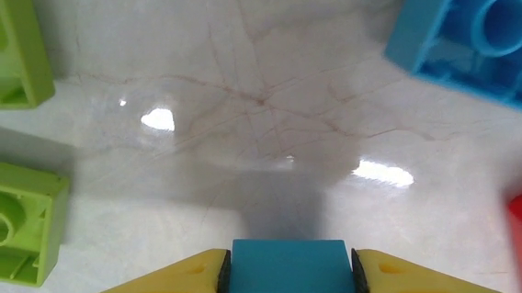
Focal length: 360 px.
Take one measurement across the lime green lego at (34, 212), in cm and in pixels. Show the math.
True span ≈ 3.3 cm
Edges: (34, 170), (34, 285)
Apparent span = 285 − 170 = 115 px
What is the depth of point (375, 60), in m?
0.10
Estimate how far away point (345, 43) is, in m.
0.09
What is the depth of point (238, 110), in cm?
9.8
